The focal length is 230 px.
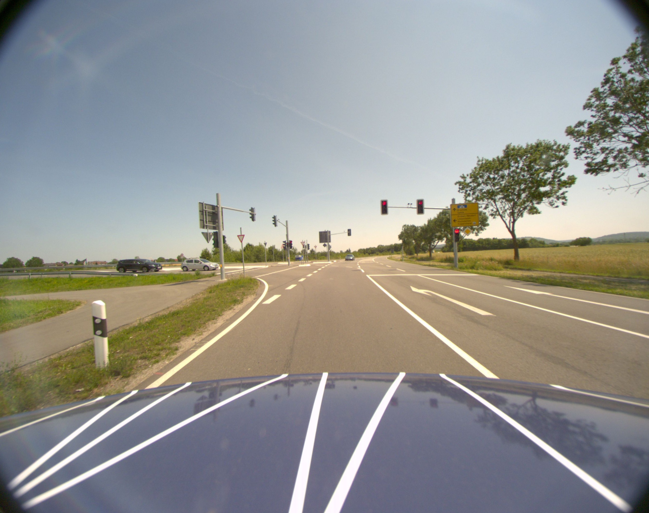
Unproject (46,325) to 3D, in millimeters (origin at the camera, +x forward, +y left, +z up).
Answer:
(7308, 8948, -2108)

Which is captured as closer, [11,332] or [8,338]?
[8,338]

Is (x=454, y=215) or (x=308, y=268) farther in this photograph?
(x=308, y=268)

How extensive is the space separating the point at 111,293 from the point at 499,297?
19590 mm

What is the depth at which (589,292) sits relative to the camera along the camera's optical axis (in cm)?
854

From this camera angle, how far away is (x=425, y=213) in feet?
65.4

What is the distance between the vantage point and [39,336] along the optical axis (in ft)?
19.8

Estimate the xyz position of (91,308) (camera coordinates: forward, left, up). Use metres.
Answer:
(9.67, 9.95, -2.08)

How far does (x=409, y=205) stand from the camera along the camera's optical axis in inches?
794

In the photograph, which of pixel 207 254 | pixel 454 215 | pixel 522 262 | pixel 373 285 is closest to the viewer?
pixel 373 285

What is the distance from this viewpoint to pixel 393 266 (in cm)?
2531

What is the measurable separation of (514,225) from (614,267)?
931 cm

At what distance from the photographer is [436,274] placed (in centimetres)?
1649

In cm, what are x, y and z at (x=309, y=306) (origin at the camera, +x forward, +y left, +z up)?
(728, 51, -152)

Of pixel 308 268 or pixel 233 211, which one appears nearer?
pixel 233 211

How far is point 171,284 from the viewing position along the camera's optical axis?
16365 millimetres

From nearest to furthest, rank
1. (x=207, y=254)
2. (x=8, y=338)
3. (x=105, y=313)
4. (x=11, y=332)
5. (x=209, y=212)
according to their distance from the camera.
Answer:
(x=8, y=338), (x=11, y=332), (x=105, y=313), (x=209, y=212), (x=207, y=254)

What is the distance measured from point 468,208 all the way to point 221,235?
65.5ft

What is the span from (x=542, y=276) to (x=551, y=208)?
10721 millimetres

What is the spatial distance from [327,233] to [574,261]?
33370 mm

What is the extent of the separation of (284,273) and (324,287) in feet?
29.4

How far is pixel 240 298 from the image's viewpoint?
29.8 ft

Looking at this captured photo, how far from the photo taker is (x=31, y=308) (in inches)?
369
